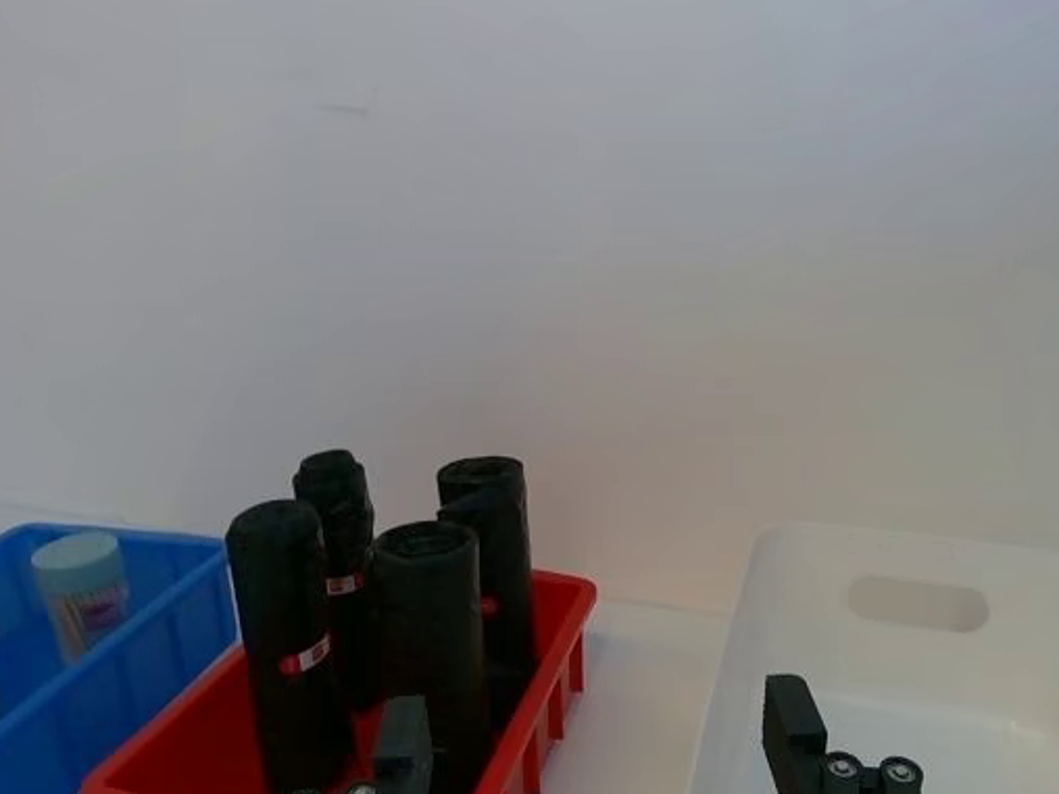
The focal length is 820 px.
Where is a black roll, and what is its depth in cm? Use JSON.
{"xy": [301, 720], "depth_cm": 41.1}
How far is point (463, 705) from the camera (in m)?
0.38
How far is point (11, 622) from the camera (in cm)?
56.3
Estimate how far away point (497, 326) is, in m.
0.57
